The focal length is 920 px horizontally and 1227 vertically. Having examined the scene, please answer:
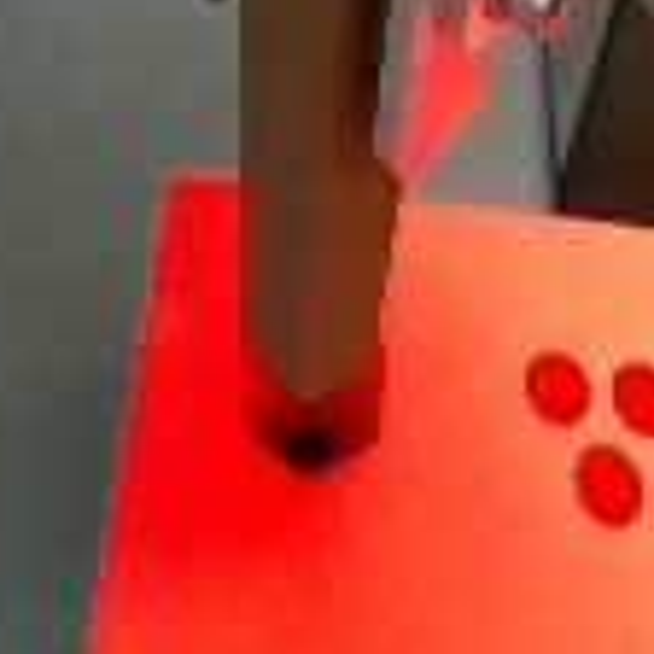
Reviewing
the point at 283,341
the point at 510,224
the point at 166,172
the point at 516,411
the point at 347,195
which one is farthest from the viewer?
the point at 166,172

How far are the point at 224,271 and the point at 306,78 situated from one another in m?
0.092

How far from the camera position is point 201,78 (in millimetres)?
316

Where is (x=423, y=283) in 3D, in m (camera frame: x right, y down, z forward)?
(0.024, -0.008, 0.228)

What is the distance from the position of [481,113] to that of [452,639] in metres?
0.165

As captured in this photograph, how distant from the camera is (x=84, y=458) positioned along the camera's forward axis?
0.843 feet

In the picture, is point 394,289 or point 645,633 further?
point 394,289

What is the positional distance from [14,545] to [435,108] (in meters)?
0.165

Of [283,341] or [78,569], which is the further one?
[78,569]

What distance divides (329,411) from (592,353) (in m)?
0.066

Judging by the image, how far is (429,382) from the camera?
8.55 inches

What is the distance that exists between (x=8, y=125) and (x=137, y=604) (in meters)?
0.162

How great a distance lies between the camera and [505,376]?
0.219 metres

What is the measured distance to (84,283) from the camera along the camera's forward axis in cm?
28.0

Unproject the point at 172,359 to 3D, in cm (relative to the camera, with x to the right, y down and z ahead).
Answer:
(-3.7, 0.5, 21.5)

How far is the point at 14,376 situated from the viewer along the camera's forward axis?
265mm

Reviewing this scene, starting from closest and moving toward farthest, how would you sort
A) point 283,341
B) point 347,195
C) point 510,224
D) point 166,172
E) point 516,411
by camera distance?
1. point 347,195
2. point 283,341
3. point 516,411
4. point 510,224
5. point 166,172

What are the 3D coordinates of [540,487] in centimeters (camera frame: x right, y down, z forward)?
(4.7, 2.6, 20.8)

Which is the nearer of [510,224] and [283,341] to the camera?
[283,341]

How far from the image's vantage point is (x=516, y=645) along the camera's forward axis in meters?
0.194

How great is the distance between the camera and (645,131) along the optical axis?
0.276 meters

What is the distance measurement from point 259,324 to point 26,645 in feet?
0.317

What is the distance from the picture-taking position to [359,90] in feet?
0.458
